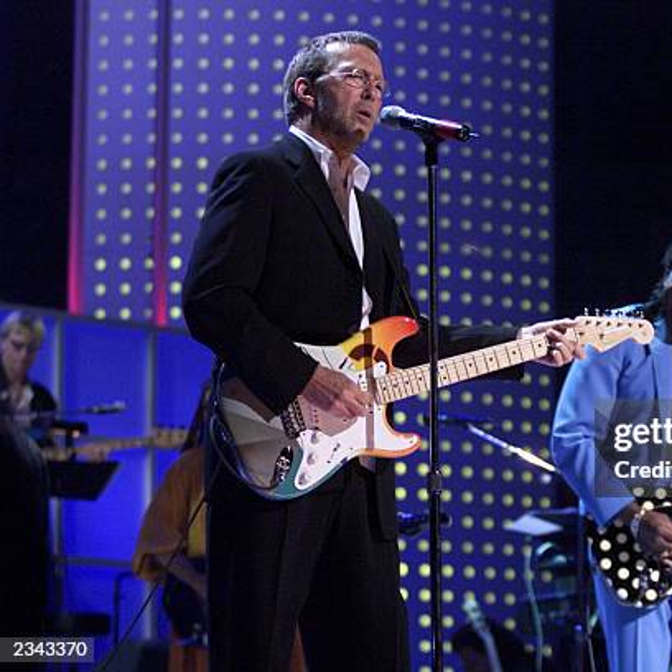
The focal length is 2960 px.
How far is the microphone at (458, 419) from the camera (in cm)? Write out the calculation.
Edge pixels: (422, 417), (493, 422)
Real size across the view ≈ 31.0 cm
Size in the image = sqrt((493 - 422)^2 + (422 - 417)^2) = 71 px
Depth = focal length * real size / size in the image = 2960 * 31.0 / 71 = 1292.4 cm
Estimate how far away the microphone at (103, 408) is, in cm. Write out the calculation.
Edge pixels: (79, 413), (126, 406)
Real size across the view ≈ 24.3 cm
Size in the image = sqrt((126 - 79)^2 + (413 - 406)^2) = 48 px
Depth = focal length * real size / size in the image = 2960 * 24.3 / 48 = 1498.5 cm
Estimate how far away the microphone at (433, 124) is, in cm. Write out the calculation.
Edge pixels: (380, 111), (477, 137)
Real size across the view ≈ 25.7 cm
Size in the image = sqrt((477 - 380)^2 + (137 - 111)^2) = 100 px
Depth = focal length * real size / size in the image = 2960 * 25.7 / 100 = 760.7 cm
